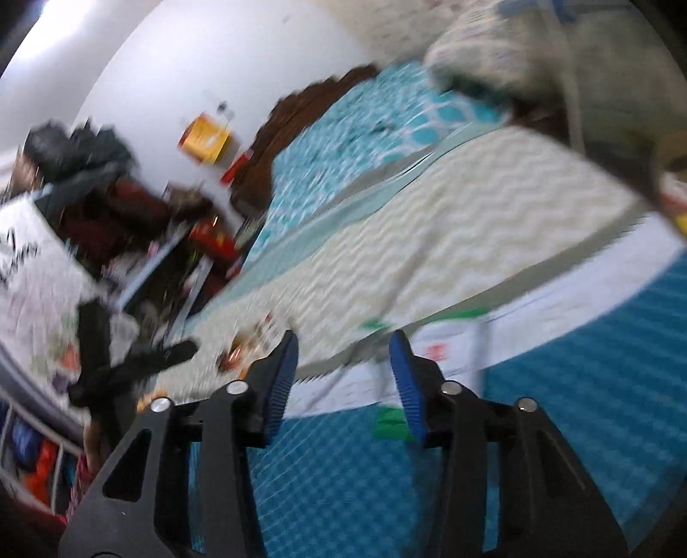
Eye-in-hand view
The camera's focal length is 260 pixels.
<question>Give me the direct distance from the spot at (x=202, y=105) to the spot at (x=193, y=397). Use centimetres. Just the number.</question>
<answer>238.2</answer>
<question>Less than 300 centimeters from the camera: is that where the spot at (x=202, y=105) is?</question>
<answer>Yes</answer>
<question>Is the spot at (x=193, y=397) nearer to the point the photo was taken from than the spot at (x=563, y=209)?</question>
<answer>No</answer>
<question>depth from camera for the spot at (x=468, y=334)
Use centimetres. Just the number.</question>
<answer>16.2</answer>
<question>Please identify which of the spot at (x=385, y=209) and the spot at (x=533, y=322) is nearest the camera.</question>
<answer>spot at (x=533, y=322)</answer>
<question>Report the depth value at the spot at (x=191, y=164). Use centimetres. Just the number.</question>
<answer>196.6</answer>
